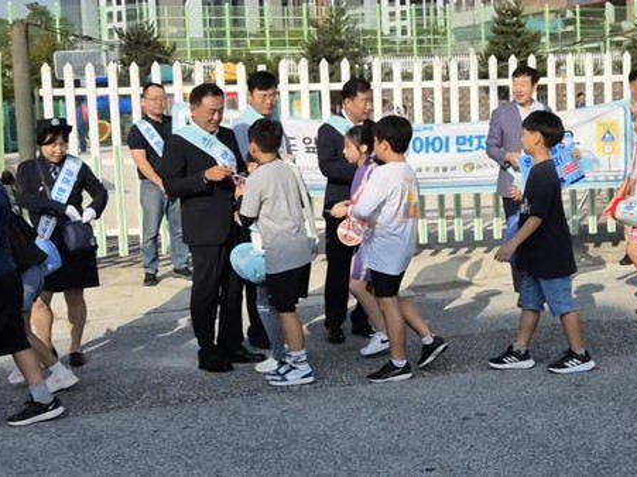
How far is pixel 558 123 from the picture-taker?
21.5 ft

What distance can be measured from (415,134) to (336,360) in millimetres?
3820

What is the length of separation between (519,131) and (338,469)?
422 cm

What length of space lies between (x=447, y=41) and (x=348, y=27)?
835 centimetres

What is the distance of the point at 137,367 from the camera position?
7028 mm

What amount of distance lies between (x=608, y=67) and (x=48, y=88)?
5364 mm

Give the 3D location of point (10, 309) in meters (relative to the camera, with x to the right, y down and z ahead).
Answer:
(-1.55, 0.36, 5.73)

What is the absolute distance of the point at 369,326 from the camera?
7.80 metres

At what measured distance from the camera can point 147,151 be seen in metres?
9.26

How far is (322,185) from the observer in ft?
34.0

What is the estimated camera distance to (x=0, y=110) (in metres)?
10.1

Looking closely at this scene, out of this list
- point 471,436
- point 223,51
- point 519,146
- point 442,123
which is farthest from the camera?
point 223,51

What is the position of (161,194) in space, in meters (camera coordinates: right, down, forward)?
(-1.36, -0.39, 9.93)

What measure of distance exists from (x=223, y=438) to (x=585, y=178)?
6113mm

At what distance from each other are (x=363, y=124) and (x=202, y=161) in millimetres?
1060

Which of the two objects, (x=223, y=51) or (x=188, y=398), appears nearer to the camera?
(x=188, y=398)

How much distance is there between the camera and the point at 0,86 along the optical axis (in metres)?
10.0

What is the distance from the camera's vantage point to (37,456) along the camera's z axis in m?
5.31

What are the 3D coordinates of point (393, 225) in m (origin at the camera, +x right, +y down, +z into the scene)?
(0.42, -0.08, 6.49)

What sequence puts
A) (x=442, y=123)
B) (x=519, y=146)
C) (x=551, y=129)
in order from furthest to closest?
(x=442, y=123) > (x=519, y=146) > (x=551, y=129)

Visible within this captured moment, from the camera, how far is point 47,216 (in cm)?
672

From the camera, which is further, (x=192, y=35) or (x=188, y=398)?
(x=192, y=35)

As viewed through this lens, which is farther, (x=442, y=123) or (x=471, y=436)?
(x=442, y=123)
